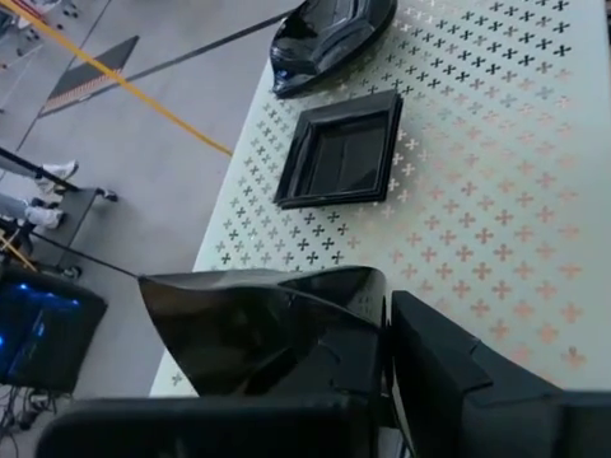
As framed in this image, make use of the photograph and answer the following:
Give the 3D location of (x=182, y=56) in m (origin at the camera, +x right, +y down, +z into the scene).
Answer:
(-0.888, -1.260, 3.103)

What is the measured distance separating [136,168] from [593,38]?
2.812m

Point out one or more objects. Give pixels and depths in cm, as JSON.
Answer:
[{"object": "pale green perforated stand", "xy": [490, 191], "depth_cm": 17.0}, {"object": "square plate", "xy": [341, 150], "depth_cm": 21.8}, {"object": "glossy black mini plate", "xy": [255, 317], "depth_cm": 9.9}]

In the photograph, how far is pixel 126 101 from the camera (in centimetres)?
330.0

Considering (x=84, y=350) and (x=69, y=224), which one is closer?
(x=84, y=350)

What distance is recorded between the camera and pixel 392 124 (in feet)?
0.656

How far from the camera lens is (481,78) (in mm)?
199

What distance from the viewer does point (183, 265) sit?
1981 millimetres

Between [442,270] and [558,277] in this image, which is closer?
[558,277]

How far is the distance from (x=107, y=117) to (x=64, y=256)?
4.408ft

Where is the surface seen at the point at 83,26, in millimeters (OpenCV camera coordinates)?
(-2565, -2359, 5020)

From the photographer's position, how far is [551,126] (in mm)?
166

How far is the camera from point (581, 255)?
13.9cm

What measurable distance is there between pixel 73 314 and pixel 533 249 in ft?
7.635

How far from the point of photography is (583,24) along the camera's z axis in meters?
0.178

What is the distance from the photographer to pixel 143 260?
2196 millimetres

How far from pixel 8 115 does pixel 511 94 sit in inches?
247.49

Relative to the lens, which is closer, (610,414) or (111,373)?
(610,414)
